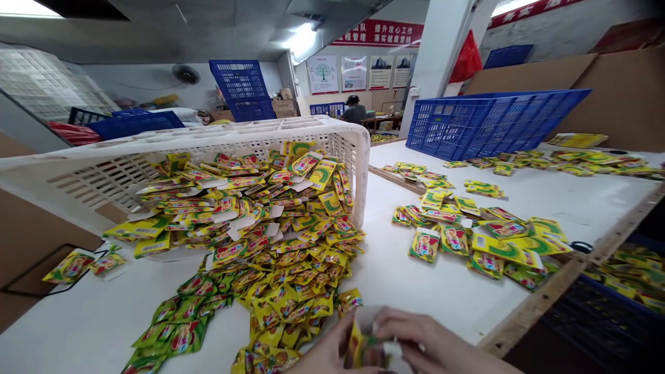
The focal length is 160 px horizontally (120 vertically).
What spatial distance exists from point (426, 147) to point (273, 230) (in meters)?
1.233

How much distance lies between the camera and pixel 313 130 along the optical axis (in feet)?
0.907

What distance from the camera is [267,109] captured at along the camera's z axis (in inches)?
76.74

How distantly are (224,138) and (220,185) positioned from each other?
0.238 meters

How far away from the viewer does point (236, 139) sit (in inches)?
10.42

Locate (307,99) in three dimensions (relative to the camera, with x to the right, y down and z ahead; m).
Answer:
(-0.477, -3.107, 4.350)

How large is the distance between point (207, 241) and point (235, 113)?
2.145 m

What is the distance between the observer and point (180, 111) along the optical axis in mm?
2809

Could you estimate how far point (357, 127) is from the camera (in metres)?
0.283

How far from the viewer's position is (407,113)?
1742 mm

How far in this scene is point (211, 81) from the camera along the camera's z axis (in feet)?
13.677

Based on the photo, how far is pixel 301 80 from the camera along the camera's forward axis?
386.2 cm

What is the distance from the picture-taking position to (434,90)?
4.729 feet

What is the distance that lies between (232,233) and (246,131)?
34.8 cm

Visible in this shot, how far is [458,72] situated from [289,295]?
208.5 centimetres

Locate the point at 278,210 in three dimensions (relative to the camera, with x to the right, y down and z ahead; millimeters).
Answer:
(-140, 93, 486)

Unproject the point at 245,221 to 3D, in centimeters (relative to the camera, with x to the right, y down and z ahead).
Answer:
(-21.3, 12.3, 43.5)

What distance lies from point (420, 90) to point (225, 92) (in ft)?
6.423
